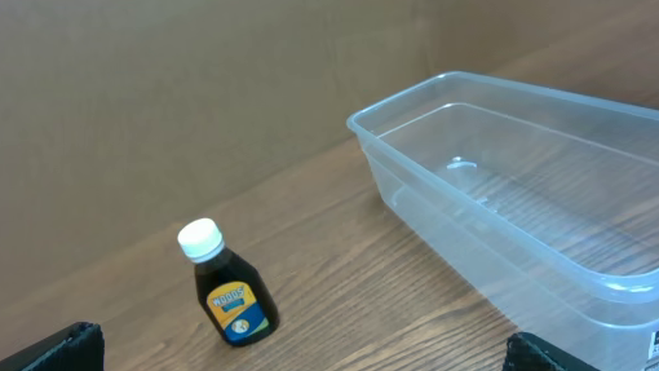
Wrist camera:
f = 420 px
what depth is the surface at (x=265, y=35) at Approximately 21.8 in.
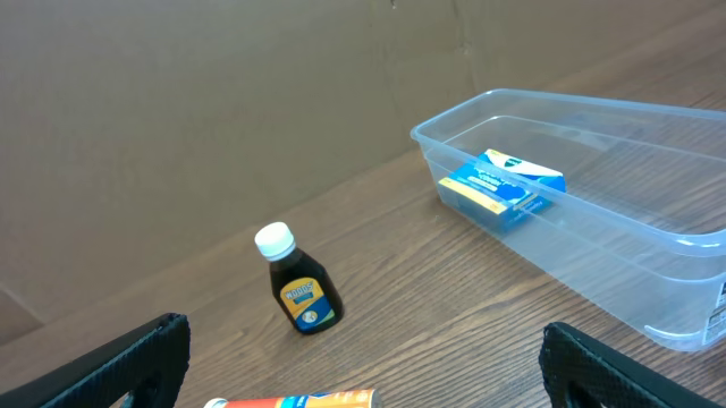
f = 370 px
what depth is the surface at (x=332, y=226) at Approximately 20.4 in.
